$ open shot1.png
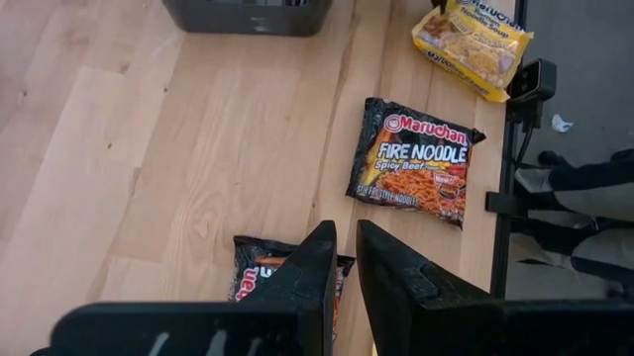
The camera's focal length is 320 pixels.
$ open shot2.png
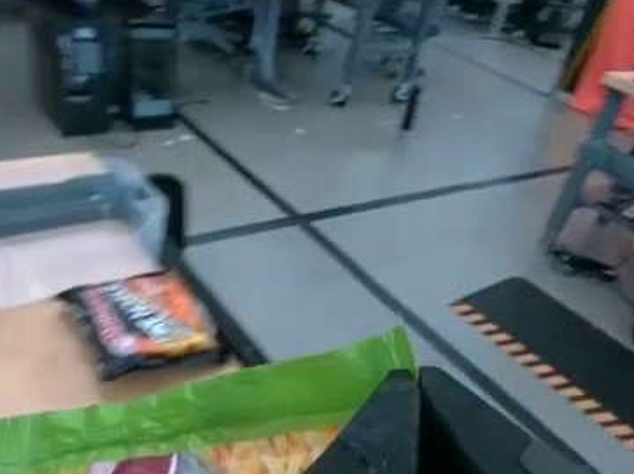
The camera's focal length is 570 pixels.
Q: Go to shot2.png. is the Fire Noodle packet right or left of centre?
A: Left
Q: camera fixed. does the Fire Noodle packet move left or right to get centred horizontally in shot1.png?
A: Left
